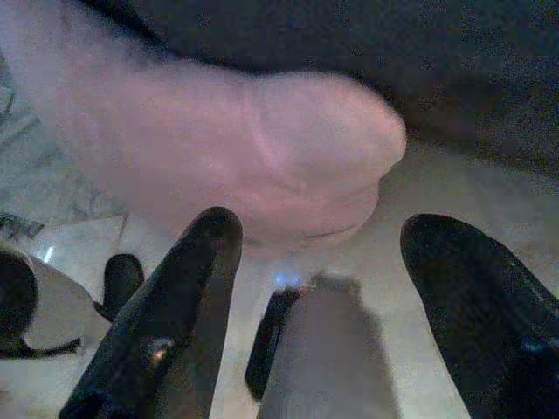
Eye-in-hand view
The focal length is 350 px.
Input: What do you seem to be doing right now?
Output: Possibly reaching toward something, with the gripper open
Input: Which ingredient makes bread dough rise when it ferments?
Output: Yeast
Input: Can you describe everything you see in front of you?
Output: Two black gripper fingers point into the view, with a pale cylindrical shape between them. Beyond them is a large, rounded, pinkish form against something dark, above a pale, shiny surface. At the lower left there is a whitish cylindrical object with dark parts near it.
Input: In terms of distance to the camera, which is greater: the point at (192, 258) or the point at (158, 64)?
Output: the point at (158, 64)
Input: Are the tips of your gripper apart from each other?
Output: Yes, they are apart
Input: From the camera's point of view, which is nearer: the point at (251, 163) or the point at (334, 236)?
Output: the point at (251, 163)
Input: Along the viewing direction, how far away is the spot seen at (227, 140)? Report lengths in millimetres.
Output: 302 mm
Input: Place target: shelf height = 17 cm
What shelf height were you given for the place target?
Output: 17 cm
